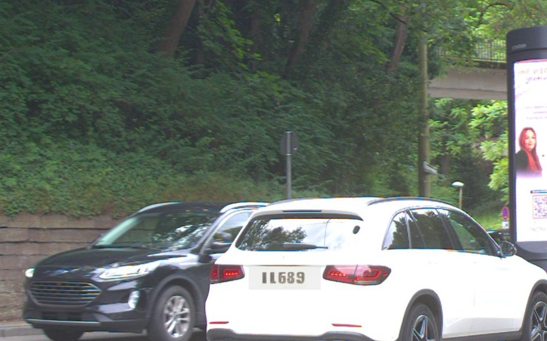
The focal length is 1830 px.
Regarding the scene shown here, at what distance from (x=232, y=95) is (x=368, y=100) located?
217 inches

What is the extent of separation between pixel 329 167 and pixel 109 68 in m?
6.25

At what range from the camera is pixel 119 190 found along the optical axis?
28030 mm

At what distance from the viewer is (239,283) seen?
49.9 ft

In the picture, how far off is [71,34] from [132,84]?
4.81 ft

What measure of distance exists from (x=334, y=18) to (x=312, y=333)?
28.3 meters

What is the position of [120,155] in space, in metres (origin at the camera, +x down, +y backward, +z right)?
(-0.23, -28.88, -2.40)

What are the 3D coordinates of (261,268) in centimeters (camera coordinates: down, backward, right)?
(81, -1513, -10)

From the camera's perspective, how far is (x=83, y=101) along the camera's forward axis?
28.7 m

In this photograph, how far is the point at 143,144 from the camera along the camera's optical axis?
29382 mm

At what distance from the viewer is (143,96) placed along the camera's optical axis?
2978 cm

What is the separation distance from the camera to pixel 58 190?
88.9 ft

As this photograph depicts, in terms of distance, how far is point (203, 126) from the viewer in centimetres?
3075

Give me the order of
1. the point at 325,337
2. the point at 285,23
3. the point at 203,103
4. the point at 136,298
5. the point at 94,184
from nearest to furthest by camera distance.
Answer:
the point at 325,337 < the point at 136,298 < the point at 94,184 < the point at 203,103 < the point at 285,23

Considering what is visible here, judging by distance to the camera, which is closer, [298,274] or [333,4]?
[298,274]

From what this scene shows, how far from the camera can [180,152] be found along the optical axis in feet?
98.7

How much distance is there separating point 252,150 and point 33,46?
4.28 meters

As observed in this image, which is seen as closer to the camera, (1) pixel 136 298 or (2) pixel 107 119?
(1) pixel 136 298

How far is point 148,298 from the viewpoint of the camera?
20299mm

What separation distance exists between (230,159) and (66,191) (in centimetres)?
449

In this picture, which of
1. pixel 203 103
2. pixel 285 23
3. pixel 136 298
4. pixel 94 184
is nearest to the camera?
pixel 136 298

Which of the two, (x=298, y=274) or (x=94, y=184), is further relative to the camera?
(x=94, y=184)

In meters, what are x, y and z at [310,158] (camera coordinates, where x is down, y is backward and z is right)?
(-0.23, -33.21, 0.67)
